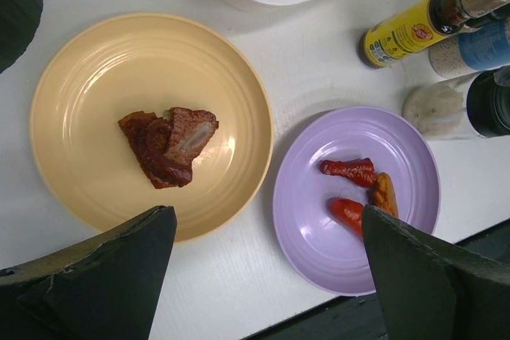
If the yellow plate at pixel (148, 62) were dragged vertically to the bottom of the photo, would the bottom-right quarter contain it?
no
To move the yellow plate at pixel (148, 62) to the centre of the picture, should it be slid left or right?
right
